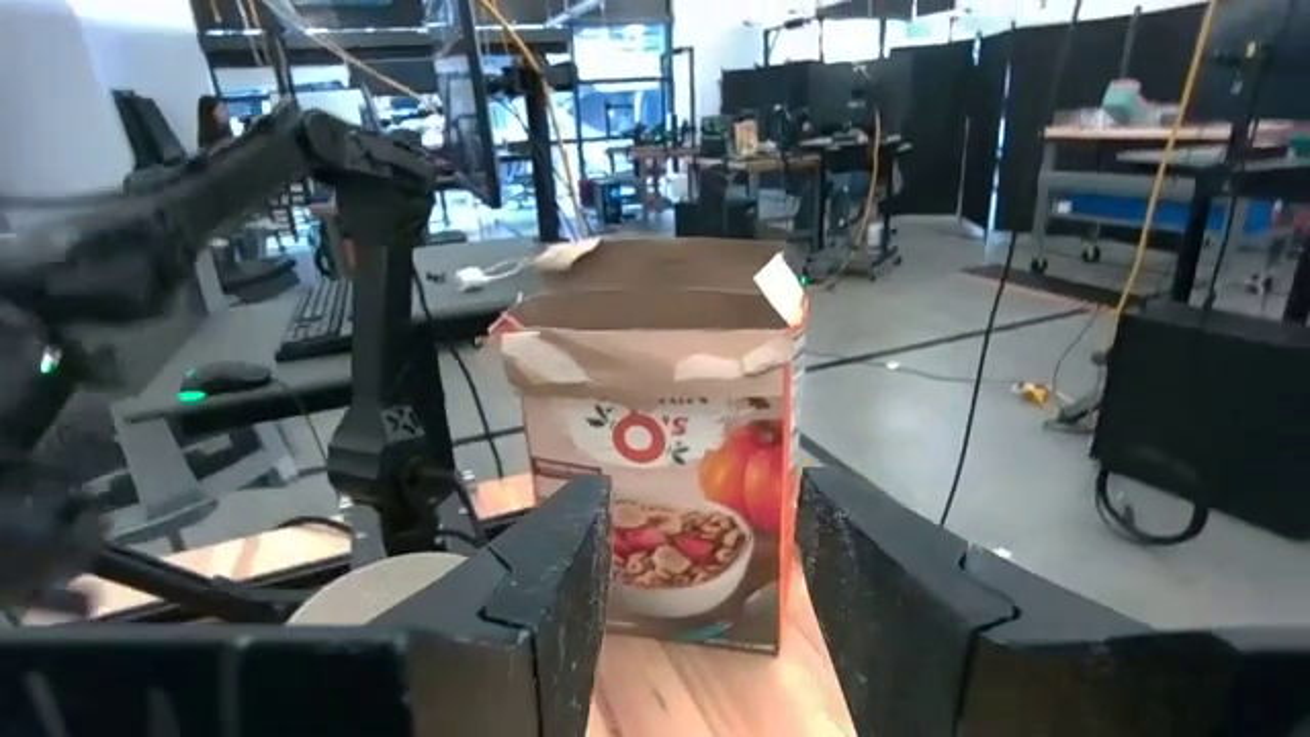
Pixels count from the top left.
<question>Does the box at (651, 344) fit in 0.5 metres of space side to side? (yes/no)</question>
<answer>yes</answer>
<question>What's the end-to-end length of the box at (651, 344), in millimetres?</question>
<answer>Looks like 323 millimetres.</answer>
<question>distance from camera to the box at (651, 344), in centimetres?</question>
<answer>Approximately 42.6 centimetres.</answer>
